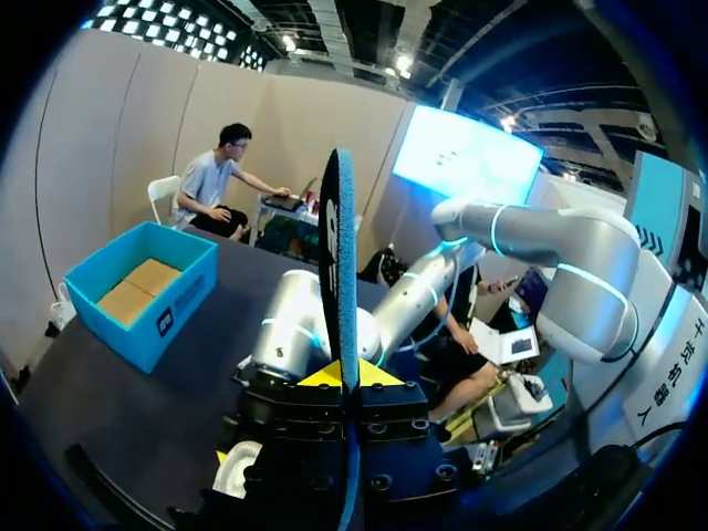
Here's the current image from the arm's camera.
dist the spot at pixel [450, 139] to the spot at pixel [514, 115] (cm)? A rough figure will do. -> Roughly 475 centimetres
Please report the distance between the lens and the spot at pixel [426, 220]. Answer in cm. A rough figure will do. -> Roughly 196 centimetres
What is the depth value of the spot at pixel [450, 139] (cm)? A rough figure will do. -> Roughly 140 centimetres
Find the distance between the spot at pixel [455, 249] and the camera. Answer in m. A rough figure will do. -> Roughly 0.52 metres
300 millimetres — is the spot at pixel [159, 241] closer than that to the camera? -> No
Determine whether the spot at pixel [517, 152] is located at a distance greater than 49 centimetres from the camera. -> Yes
